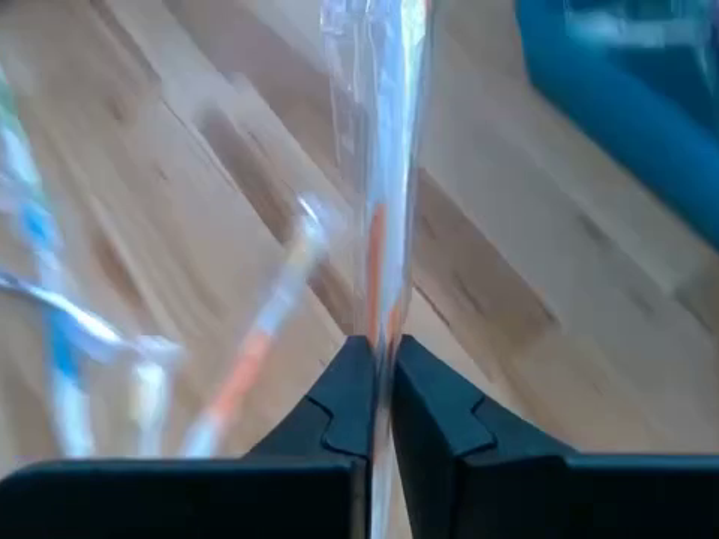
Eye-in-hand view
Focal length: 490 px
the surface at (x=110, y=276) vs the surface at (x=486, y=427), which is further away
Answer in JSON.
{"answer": "surface at (x=110, y=276)"}
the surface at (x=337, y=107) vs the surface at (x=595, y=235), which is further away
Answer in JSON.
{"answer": "surface at (x=337, y=107)"}
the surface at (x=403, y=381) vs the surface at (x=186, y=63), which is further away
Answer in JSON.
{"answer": "surface at (x=186, y=63)"}
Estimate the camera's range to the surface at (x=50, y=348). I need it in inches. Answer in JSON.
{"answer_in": 11.5}
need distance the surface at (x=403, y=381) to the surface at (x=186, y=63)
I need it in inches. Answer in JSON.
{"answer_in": 11.8}
